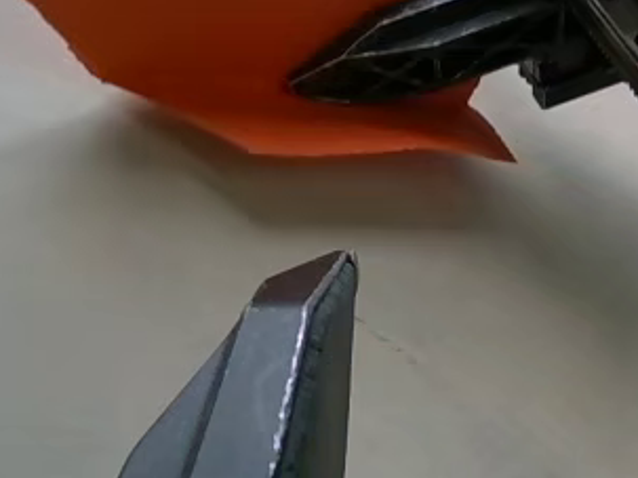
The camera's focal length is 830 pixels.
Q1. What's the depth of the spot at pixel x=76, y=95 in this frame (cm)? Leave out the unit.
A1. 22.1

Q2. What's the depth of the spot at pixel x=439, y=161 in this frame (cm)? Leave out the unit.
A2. 25.1

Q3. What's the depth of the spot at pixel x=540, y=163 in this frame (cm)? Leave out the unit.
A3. 26.9

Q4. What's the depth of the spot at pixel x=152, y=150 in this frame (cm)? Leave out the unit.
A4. 21.6

